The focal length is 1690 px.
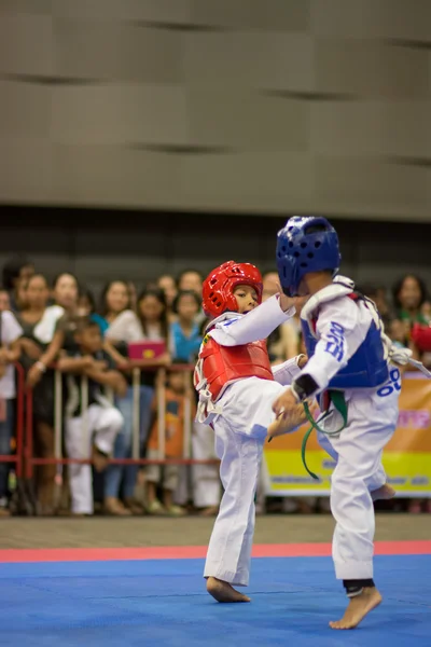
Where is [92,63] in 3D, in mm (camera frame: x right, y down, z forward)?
(-1550, -3270, 21232)

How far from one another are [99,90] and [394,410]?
51.0 ft

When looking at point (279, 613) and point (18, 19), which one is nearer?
point (279, 613)

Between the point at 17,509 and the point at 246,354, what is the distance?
6.81 m

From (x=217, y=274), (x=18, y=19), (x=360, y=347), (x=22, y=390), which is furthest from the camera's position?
(x=18, y=19)

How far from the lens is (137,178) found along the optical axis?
2177cm

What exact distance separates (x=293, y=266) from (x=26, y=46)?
1505 centimetres

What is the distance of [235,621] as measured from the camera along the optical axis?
20.0 feet

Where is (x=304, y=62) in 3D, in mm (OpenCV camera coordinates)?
(1173, -3447, 22290)

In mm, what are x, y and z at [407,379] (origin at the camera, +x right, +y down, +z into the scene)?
(1728, 499, 15186)

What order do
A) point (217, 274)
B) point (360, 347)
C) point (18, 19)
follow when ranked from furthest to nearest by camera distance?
point (18, 19) → point (217, 274) → point (360, 347)

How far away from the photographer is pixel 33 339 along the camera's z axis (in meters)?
13.9

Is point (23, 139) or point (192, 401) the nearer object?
point (192, 401)

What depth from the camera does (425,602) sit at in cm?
686

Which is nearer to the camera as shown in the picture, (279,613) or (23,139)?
(279,613)

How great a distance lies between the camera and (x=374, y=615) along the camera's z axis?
6353 mm

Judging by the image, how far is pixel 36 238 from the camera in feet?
73.8

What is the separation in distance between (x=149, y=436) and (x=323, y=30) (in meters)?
9.43

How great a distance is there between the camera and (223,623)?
602cm

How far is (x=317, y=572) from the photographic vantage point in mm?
8684

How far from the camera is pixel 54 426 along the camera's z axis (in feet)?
46.1

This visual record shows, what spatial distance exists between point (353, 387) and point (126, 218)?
16.8 meters

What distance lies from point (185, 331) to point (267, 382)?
7383mm
